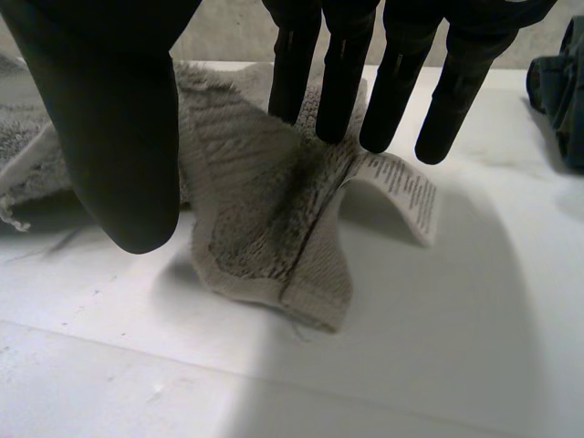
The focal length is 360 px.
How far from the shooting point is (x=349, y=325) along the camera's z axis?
17.5 cm

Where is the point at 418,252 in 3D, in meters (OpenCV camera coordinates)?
(0.075, 0.021, 0.209)

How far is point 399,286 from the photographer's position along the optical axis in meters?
0.191

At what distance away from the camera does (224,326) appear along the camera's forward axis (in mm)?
178

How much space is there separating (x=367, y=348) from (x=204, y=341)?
0.252 ft

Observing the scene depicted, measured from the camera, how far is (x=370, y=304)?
7.20 inches

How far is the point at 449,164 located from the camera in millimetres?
279

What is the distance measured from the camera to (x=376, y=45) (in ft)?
1.682

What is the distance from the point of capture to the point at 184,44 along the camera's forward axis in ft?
1.915

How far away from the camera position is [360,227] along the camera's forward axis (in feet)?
0.737

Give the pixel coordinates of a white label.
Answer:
(406, 192)

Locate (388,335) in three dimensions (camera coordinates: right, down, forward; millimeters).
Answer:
(47, 57, 170)
